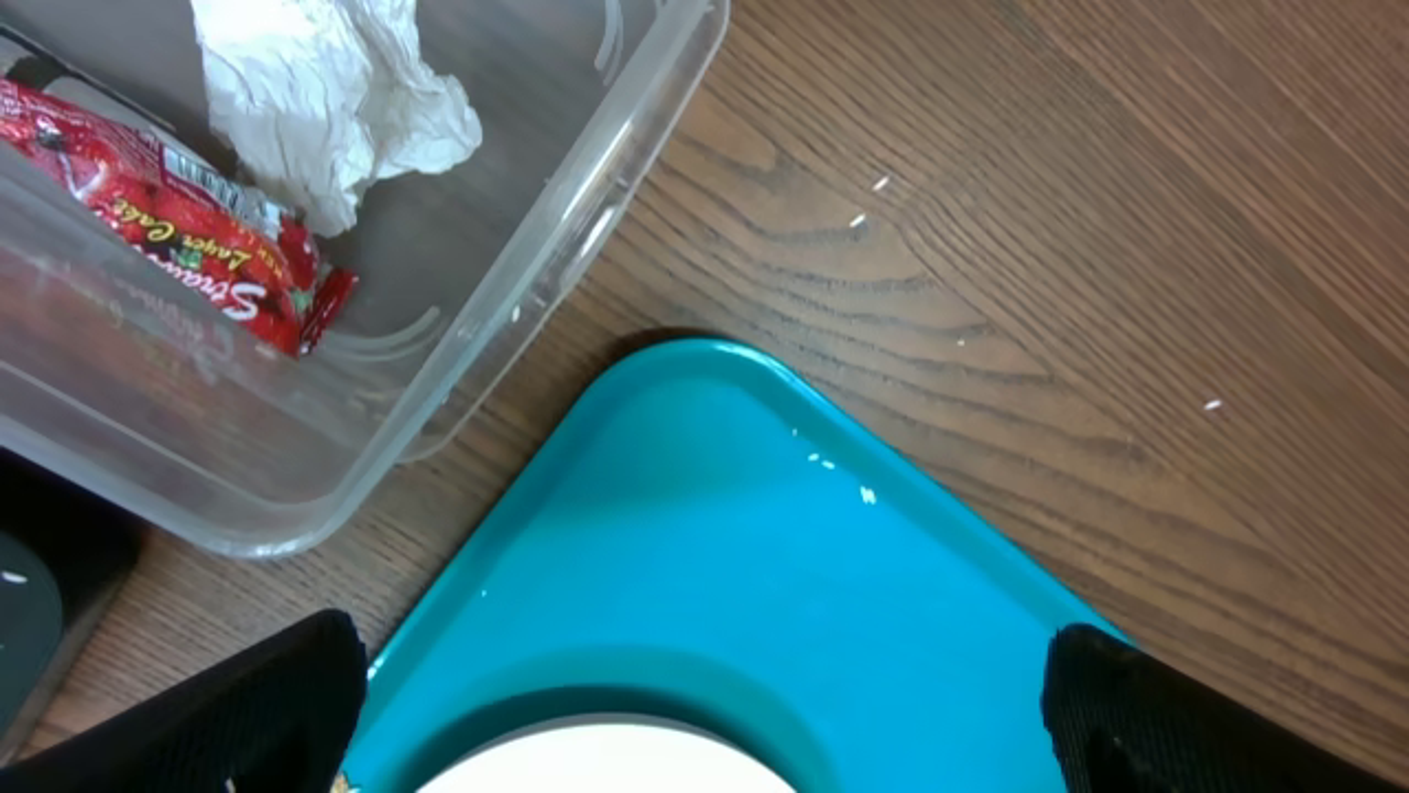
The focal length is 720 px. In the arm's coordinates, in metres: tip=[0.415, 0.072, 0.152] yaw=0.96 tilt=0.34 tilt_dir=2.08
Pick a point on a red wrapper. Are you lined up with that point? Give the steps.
Red wrapper: pixel (203, 223)
Going straight down, the gripper lands at: (635, 431)
Gap right in the image ≈ -0.117 m
Gap up in the image ≈ 0.064 m
Image right, in the arm's axes = (cos(yaw), sin(yaw)) = (cos(0.96), sin(0.96)) = (0.574, 0.819)
Image up, in the arm's axes = (-sin(yaw), cos(yaw)) = (-0.819, 0.574)
Move = gap right × image right + gap up × image up = -0.117 × (0.574, 0.819) + 0.064 × (-0.819, 0.574) = (-0.120, -0.059) m
Goal = tip + move = (0.415, 0.072) + (-0.120, -0.059) = (0.295, 0.013) m
Length of the move = √((-0.120)² + (-0.059)²) = 0.134 m
Lined up (within 0.02 m)? 0.134 ≥ 0.02, so no
